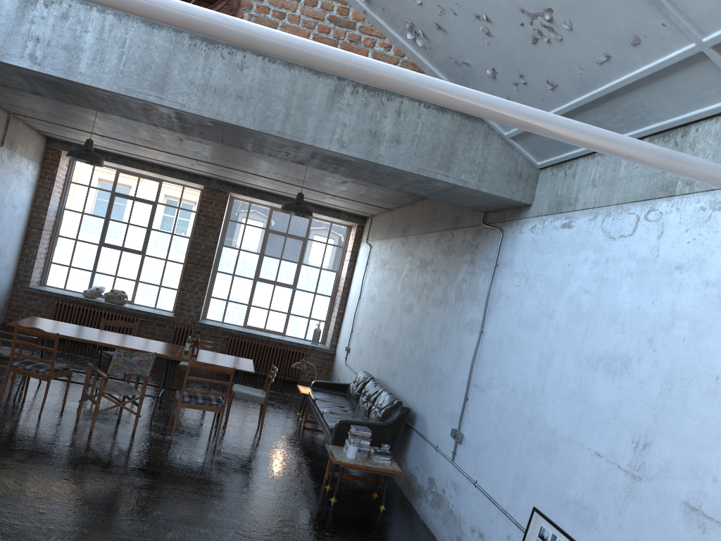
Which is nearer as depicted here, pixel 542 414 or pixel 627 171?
pixel 627 171

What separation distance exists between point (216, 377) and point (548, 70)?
9.36 meters

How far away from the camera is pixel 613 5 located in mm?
3564

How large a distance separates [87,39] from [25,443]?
158 inches

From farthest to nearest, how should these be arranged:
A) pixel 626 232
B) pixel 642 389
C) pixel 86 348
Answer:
1. pixel 86 348
2. pixel 626 232
3. pixel 642 389

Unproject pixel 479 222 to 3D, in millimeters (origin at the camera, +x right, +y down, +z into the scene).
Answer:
(1362, -554, 7167)

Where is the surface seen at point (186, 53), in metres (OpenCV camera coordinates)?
(-1.47, -1.83, 5.28)

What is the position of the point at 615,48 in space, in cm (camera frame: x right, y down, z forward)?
(158, -137, 386)

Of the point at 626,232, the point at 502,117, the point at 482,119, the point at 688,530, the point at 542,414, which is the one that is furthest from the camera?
the point at 482,119

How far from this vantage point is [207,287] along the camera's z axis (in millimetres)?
13463

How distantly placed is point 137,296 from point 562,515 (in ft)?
38.0

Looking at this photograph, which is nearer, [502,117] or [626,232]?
[502,117]

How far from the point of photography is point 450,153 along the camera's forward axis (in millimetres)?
5748

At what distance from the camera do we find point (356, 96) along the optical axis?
5.57m

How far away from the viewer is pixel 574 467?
4.33 meters

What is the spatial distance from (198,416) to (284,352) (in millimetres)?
4745

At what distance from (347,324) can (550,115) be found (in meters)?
11.1

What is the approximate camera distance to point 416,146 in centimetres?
568

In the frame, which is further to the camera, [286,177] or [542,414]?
[286,177]

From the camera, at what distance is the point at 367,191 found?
10.4 m

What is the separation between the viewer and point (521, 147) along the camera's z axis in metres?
5.81

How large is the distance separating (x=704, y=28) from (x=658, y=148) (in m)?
1.18

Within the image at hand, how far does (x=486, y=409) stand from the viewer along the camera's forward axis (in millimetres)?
5878
